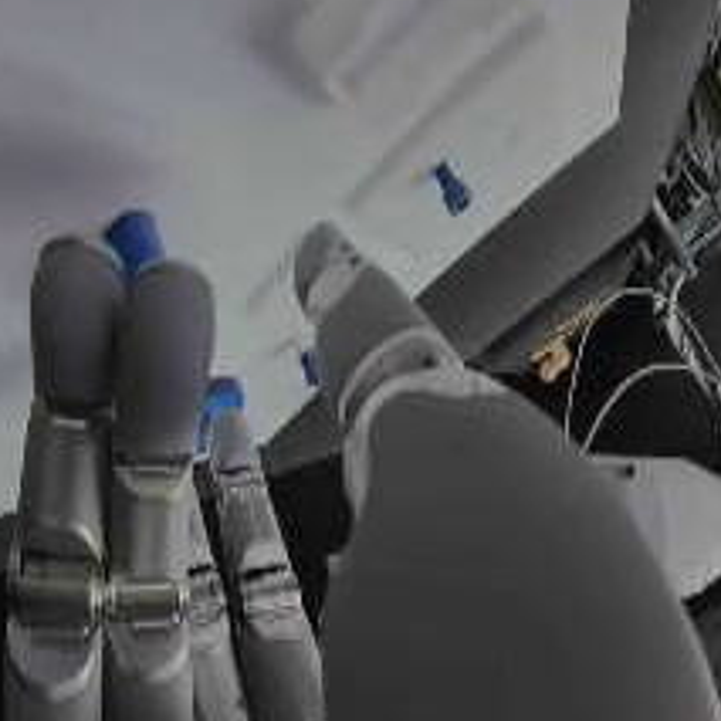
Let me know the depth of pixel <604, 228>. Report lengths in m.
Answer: About 0.544 m.
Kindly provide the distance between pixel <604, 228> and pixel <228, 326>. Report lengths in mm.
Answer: roughly 506 mm
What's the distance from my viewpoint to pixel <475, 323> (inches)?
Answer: Pixel <475, 323> sits about 23.3 in away.
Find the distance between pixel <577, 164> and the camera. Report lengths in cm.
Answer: Approximately 33.3 cm.
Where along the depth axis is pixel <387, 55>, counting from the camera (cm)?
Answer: About 15.3 cm from the camera.
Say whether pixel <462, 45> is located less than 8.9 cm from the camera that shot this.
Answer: No.
